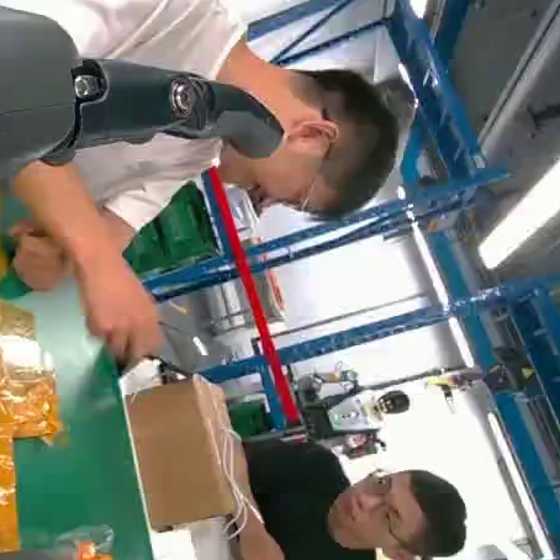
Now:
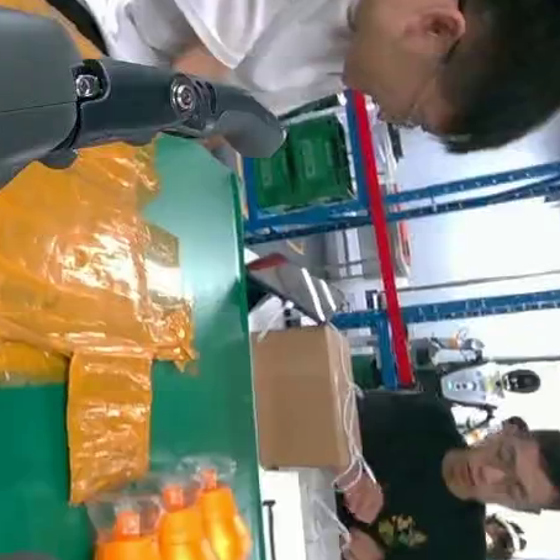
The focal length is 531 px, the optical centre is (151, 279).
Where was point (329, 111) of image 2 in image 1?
[188, 180]
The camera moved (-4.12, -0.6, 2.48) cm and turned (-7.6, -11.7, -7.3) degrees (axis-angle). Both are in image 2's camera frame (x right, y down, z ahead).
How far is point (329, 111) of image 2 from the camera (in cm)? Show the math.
Same point in image 1: (188, 180)
Lens distortion: small
Corrected for the turn = (188, 180) rotated by (7.6, 11.7, 7.3) degrees = (321, 113)
Parallax in x = 321 - 329 = -8 px, too small to triangulate
Depth by eye: about 242.0 cm
